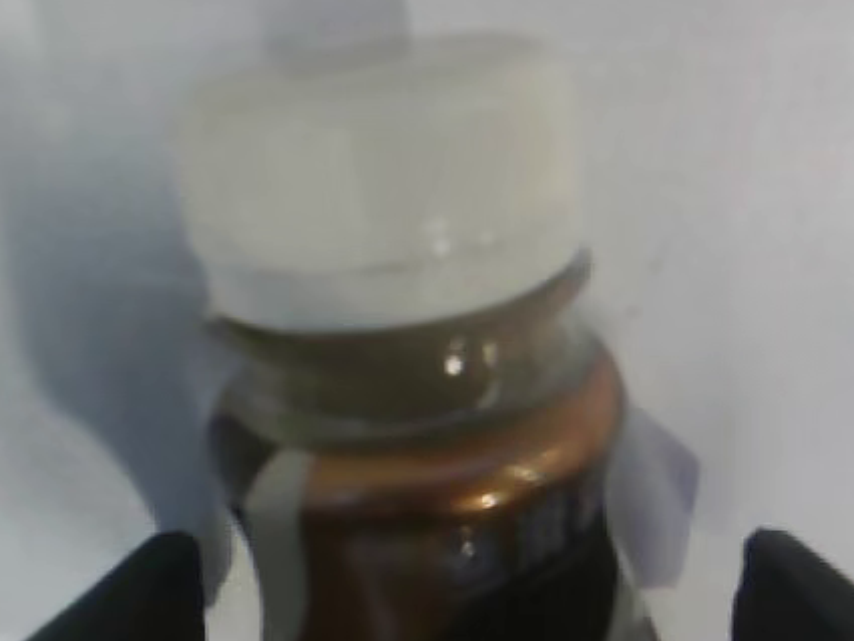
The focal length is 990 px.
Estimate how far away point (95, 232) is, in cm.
10.4
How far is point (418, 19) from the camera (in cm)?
9.8
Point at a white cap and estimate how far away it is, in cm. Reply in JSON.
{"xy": [372, 185], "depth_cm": 6.7}
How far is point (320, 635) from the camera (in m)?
0.079
